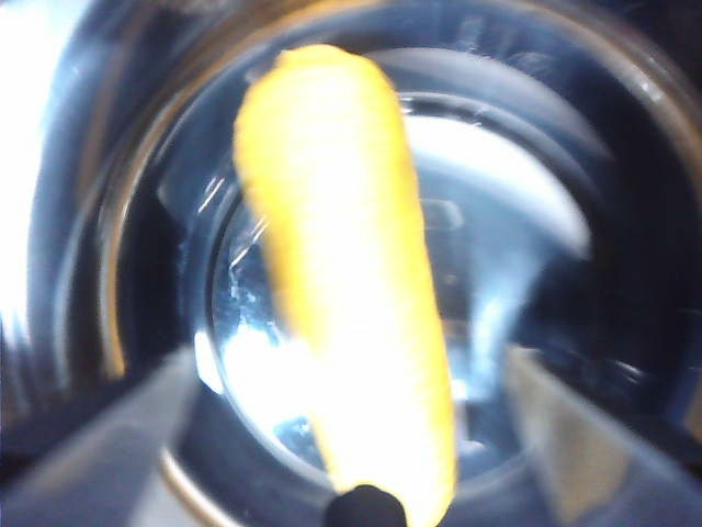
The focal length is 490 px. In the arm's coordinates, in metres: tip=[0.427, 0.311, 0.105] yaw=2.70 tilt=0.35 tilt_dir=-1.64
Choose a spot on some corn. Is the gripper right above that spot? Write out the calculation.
Corn: at (346, 287)
Where the gripper would land: (363, 380)
Error right in the picture ≈ -0.003 m
Error up in the picture ≈ 0.024 m
Picture right, in the arm's axes = (cos(yaw), sin(yaw)) = (cos(2.70), sin(2.70)) = (-0.904, 0.427)
Picture up, in the arm's axes = (-sin(yaw), cos(yaw)) = (-0.427, -0.904)
Move = error right · picture right + error up · picture up = -0.003 · (-0.904, 0.427) + 0.024 · (-0.427, -0.904) = (-0.008, -0.023) m
New position = tip + move = (0.427, 0.311) + (-0.008, -0.023) = (0.419, 0.288) m
Length of the move = √((-0.008)² + (-0.023)²) = 0.024 m
Lined up (within 0.02 m)? 0.024 ≥ 0.02, so no
